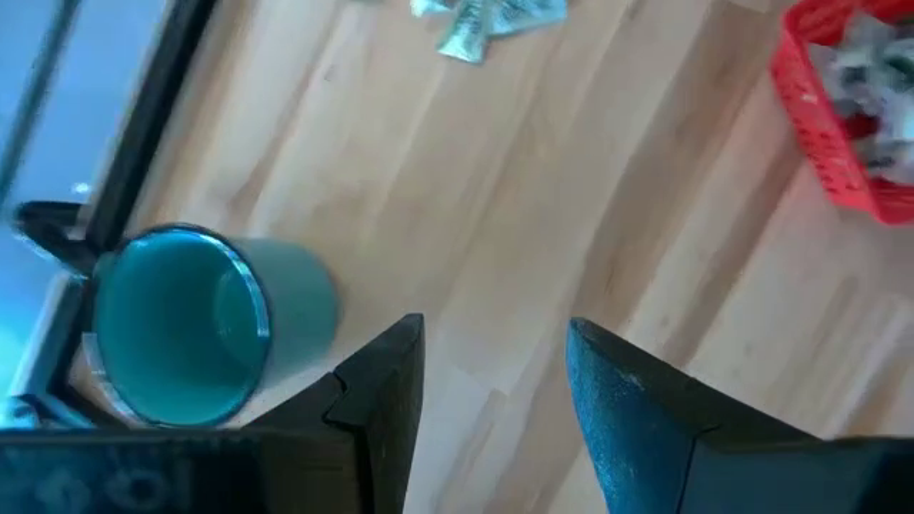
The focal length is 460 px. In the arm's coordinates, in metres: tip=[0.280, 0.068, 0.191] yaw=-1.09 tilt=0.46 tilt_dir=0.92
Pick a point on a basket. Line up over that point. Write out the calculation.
Basket: pixel (830, 152)
Spot straight below the gripper: (539, 308)
Error right in the image: about 0.149 m
Error up in the image: about 0.080 m
Image right, in the arm's axes = (cos(yaw), sin(yaw)) = (cos(-1.09), sin(-1.09)) = (0.462, -0.887)
Image up, in the arm's axes = (-sin(yaw), cos(yaw)) = (0.887, 0.462)
Move = error right * image right + error up * image up = 0.149 * (0.462, -0.887) + 0.080 * (0.887, 0.462) = (0.140, -0.095) m
Goal = tip + move = (0.280, 0.068) + (0.140, -0.095) = (0.420, -0.027) m
Length of the move = sqrt(0.140^2 + (-0.095)^2) = 0.169 m
Lined up to begin with (within 0.02 m)? 0.169 >= 0.02, so no
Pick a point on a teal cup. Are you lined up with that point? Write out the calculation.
Teal cup: pixel (214, 316)
Spot straight below the gripper: (539, 308)
Error right in the image: about -0.227 m
Error up in the image: about -0.005 m
Image right, in the arm's axes = (cos(yaw), sin(yaw)) = (cos(-1.09), sin(-1.09)) = (0.462, -0.887)
Image up, in the arm's axes = (-sin(yaw), cos(yaw)) = (0.887, 0.462)
Move = error right * image right + error up * image up = -0.227 * (0.462, -0.887) + (-0.005) * (0.887, 0.462) = (-0.109, 0.199) m
Goal = tip + move = (0.280, 0.068) + (-0.109, 0.199) = (0.171, 0.267) m
Length of the move = sqrt((-0.109)^2 + 0.199^2) = 0.227 m
Lined up (within 0.02 m)? 0.227 >= 0.02, so no
